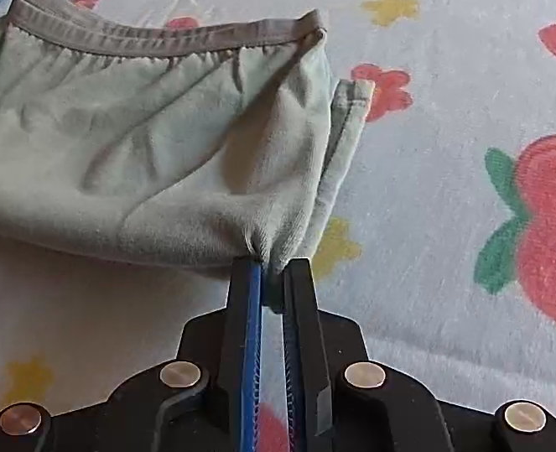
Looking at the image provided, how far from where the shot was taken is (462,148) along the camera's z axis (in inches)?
7.27

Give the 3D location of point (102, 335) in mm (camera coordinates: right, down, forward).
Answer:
(-57, 37, 166)

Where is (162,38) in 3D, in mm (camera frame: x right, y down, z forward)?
(-51, -82, 218)

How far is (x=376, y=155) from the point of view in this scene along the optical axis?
0.190 meters

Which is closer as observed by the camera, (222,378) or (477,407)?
(222,378)

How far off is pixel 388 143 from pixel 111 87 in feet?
0.381

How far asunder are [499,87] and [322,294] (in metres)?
0.116

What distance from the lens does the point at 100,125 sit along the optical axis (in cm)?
19.4

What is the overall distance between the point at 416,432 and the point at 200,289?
0.111m

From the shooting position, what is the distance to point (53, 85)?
0.696 feet

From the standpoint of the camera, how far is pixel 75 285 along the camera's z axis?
17.8cm

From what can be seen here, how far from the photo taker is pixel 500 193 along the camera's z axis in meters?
0.170

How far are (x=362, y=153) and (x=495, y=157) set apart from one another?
0.050 m

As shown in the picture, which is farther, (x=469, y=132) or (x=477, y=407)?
(x=469, y=132)

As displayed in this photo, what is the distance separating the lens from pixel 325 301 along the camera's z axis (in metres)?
0.159

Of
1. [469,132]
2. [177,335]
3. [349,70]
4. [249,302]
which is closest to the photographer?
[249,302]

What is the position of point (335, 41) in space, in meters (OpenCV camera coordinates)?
(0.028, -0.086, 0.236)

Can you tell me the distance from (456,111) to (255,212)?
0.352ft

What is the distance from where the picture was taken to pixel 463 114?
0.195m

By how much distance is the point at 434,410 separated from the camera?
2.88 inches

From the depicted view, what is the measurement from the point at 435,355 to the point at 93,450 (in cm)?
10.5

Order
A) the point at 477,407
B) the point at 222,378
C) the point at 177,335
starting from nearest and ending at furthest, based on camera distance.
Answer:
1. the point at 222,378
2. the point at 477,407
3. the point at 177,335

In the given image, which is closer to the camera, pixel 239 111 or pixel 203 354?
pixel 203 354
